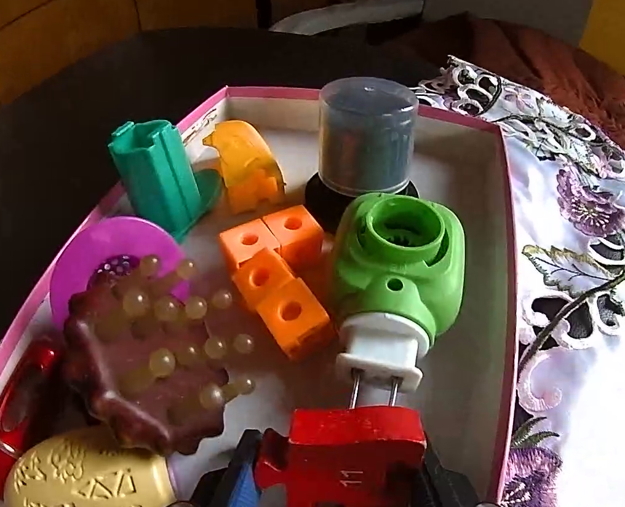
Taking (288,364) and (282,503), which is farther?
(288,364)

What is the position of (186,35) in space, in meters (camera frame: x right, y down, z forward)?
(-0.205, -0.371, 0.527)

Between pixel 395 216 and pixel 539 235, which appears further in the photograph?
pixel 539 235

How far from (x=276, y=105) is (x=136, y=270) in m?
0.178

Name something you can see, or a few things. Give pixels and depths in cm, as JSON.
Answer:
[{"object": "grey capped canister", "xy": [367, 135], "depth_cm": 14.8}, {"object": "shallow pink-rimmed cardboard box", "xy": [509, 291], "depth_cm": 12.6}, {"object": "teal ribbed tube", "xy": [156, 174], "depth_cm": 15.7}, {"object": "purple disc-shaped strainer", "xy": [109, 260], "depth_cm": 12.7}, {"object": "cream oval embossed case", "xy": [85, 491], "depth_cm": 8.2}]

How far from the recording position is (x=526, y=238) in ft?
0.612

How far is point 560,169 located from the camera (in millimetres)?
232

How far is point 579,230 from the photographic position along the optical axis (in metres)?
0.193

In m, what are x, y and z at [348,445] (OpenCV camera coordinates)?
(0.009, 0.049, 0.088)

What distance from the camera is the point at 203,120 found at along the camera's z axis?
235 mm

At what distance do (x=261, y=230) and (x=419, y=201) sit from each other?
0.064 meters

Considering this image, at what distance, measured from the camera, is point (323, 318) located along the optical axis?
12.4 cm

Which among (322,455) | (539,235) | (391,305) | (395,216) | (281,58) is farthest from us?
(281,58)

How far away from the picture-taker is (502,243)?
0.148 metres

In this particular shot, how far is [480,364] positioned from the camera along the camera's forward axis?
124 millimetres

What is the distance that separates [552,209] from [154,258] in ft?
0.728

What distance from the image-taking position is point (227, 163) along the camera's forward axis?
7.40 inches

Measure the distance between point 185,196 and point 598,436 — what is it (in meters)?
0.216
